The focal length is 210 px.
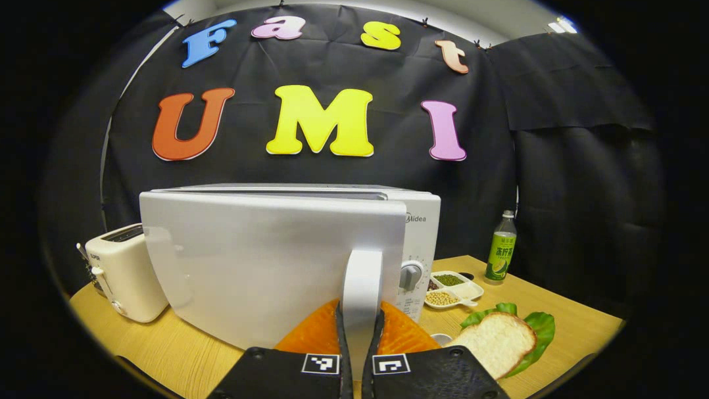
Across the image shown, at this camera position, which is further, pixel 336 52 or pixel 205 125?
pixel 336 52

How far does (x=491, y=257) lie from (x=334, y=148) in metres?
0.58

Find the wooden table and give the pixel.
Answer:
(166, 354)

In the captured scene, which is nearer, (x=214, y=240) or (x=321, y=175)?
(x=214, y=240)

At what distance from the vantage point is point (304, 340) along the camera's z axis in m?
0.08

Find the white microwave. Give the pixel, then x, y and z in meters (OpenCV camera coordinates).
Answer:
(421,233), at (0.083, 0.047, 0.246)

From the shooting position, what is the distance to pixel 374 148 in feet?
2.26

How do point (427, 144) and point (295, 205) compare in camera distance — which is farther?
point (427, 144)

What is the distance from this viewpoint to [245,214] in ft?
0.46

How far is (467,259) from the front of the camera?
1.951 ft

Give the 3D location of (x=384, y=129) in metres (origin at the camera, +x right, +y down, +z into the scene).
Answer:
(0.103, -0.279, 0.697)

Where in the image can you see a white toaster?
(125, 272)

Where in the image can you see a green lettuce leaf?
(542, 328)

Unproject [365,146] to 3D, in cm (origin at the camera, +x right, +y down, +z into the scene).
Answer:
(3.5, -20.0, 68.2)

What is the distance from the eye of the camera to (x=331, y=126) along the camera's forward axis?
2.152ft

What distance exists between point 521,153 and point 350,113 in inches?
31.62

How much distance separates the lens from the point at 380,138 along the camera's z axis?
69.3 centimetres

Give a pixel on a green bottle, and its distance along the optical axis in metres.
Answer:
(501, 254), 0.385 metres

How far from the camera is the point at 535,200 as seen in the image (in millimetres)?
675

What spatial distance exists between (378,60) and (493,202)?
83.6 centimetres

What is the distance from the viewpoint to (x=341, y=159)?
0.67m

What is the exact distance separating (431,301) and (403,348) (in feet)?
1.10
